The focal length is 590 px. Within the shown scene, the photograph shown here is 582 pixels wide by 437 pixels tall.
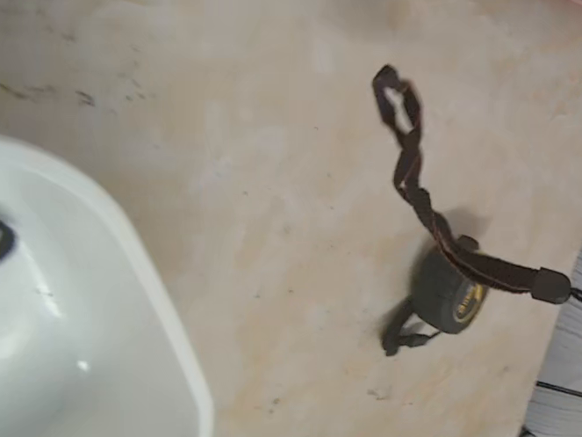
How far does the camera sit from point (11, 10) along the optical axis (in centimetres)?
21.7

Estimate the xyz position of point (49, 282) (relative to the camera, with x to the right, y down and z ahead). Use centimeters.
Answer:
(-8.3, 2.3, 25.5)

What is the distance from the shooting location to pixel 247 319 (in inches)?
12.86

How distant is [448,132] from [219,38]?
0.170m

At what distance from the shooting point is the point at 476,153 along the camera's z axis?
0.398 metres

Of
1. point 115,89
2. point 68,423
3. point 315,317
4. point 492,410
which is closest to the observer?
point 115,89

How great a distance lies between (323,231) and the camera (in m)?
0.336

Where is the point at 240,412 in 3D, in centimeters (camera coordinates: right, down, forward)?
(-2.4, 10.2, 35.0)

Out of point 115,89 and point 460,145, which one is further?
point 460,145

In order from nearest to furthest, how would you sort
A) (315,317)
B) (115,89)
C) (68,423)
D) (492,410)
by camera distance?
(115,89) < (68,423) < (315,317) < (492,410)

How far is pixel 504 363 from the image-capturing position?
0.566 meters

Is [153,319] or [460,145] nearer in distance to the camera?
[153,319]

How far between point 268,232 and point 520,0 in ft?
0.715

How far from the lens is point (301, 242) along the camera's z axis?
32.8cm

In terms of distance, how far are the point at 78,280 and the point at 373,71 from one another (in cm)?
16.3

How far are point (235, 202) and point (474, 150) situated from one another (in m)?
0.186

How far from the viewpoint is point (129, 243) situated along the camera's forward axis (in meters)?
0.194

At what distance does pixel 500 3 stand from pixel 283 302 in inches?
8.54

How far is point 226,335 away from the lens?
0.321 meters

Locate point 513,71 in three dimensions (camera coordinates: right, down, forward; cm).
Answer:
(15.4, -9.7, 39.0)

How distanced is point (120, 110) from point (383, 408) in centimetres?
29.3

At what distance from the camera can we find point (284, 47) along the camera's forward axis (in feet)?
0.913
